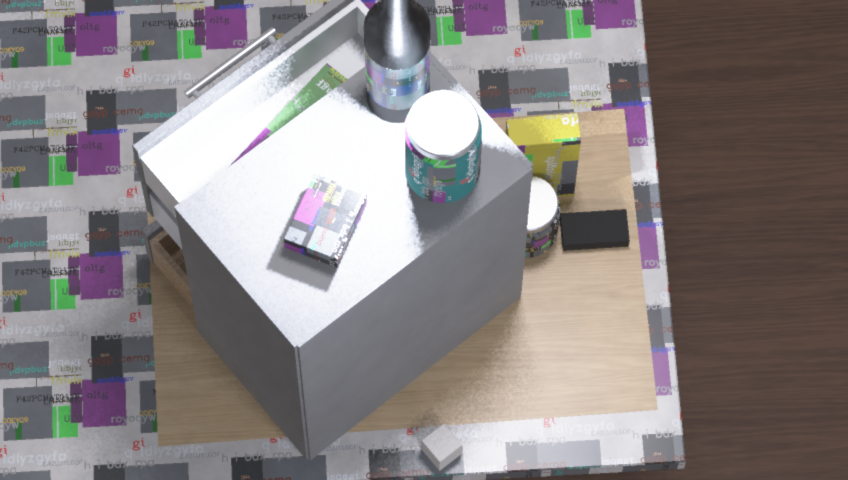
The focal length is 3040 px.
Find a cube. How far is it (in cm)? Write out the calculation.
Location: (441, 446)
Endpoints: (431, 433), (452, 460)
Size in the image = √((452 - 431)² + (460 - 433)²) = 34 px
Actual size ≈ 4.5 cm
Distance = focal length × actual size / size in the image = 3040 × 4.5 / 34 = 402.4 cm
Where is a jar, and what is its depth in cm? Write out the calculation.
Location: (442, 147)
Endpoints: (404, 147), (481, 147)
Size in the image = 481 - 404 = 77 px
Actual size ≈ 8.8 cm
Distance = focal length × actual size / size in the image = 3040 × 8.8 / 77 = 347.4 cm
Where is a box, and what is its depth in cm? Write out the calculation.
Location: (325, 220)
Endpoints: (309, 256), (342, 184)
Size in the image = √((342 - 309)² + (256 - 184)²) = 79 px
Actual size ≈ 9.4 cm
Distance = focal length × actual size / size in the image = 3040 × 9.4 / 79 = 361.7 cm
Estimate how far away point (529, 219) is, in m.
3.914
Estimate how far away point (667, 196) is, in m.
4.894
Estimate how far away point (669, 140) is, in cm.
493.1
